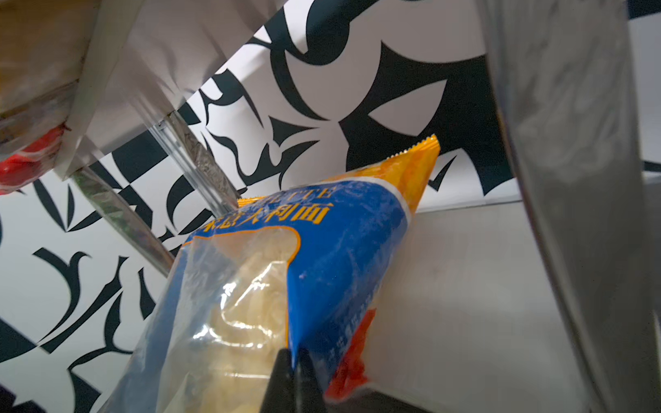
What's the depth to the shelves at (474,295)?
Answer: 9.6 in
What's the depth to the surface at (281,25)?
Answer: 17.0 in
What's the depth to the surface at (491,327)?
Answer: 8.7 in
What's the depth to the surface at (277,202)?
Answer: 6.0 in
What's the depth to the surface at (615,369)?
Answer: 4.9 in
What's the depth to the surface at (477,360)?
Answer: 8.2 in
